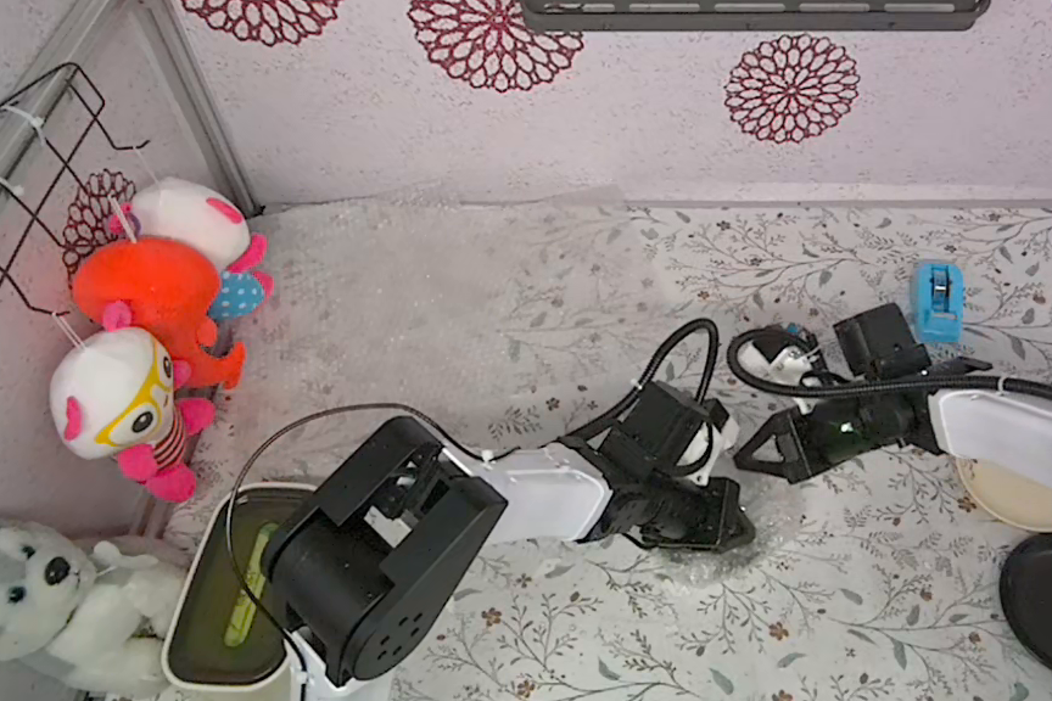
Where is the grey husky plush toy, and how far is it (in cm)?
(95, 617), 77.2 cm
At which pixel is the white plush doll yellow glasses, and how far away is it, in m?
(112, 393), 0.814 m
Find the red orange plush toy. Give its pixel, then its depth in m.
(161, 287), 0.912 m
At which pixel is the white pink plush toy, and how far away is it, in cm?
(196, 214), 96.1 cm
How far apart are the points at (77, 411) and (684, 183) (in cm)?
77.1
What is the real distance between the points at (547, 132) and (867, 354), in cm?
57.5
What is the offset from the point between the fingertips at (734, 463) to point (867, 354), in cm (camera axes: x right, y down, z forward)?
10.5, -11.8, -11.9
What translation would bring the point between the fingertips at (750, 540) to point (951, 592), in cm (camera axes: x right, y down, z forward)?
19.9, 4.7, -1.7
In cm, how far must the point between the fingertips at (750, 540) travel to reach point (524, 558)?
23.2
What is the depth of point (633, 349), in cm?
109.0
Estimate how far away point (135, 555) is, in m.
0.785
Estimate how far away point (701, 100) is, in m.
1.159
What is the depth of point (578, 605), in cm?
89.6
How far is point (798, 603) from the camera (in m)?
0.898
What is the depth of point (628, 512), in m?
0.745
